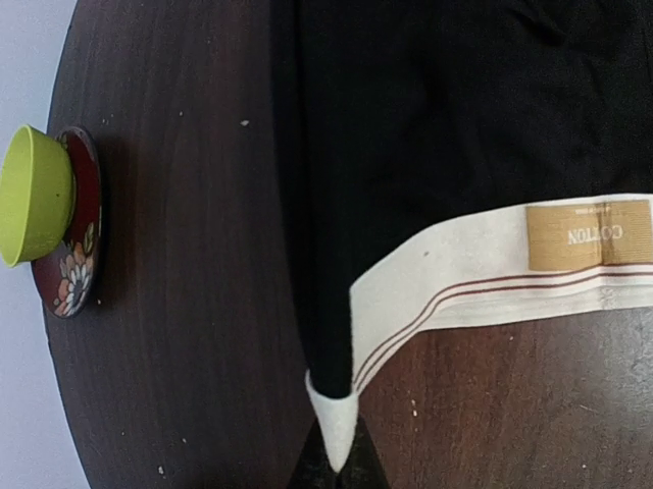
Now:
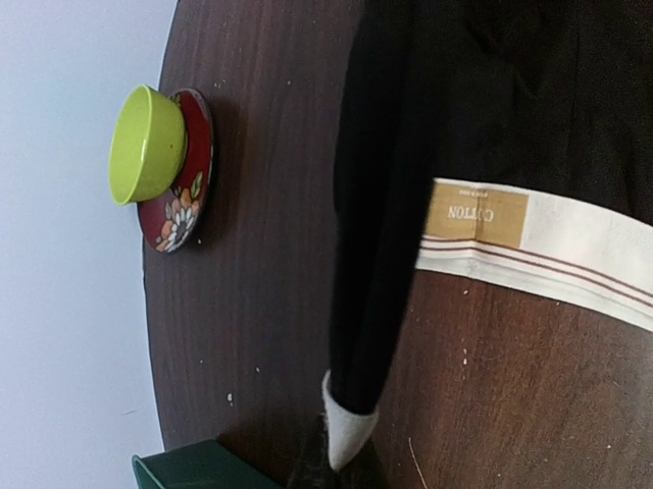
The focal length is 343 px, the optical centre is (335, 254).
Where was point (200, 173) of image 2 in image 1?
[91, 224]
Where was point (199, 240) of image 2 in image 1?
[98, 301]
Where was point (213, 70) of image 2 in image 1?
[101, 105]
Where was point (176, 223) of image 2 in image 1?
[72, 282]
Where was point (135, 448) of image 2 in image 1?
out of view
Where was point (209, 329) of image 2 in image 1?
[124, 399]
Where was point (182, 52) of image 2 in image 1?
[70, 85]
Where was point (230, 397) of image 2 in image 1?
[161, 470]
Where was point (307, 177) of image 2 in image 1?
[207, 223]
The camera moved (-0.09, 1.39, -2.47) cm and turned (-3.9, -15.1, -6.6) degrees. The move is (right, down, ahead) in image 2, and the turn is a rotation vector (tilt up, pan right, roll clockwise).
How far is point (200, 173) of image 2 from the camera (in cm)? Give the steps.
In image 1: (91, 224)
Lens distortion: too large to triangulate
Depth ~ 27.3 cm
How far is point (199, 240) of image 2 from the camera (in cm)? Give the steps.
In image 1: (98, 301)
Lens distortion: too large to triangulate
Depth ~ 28.8 cm
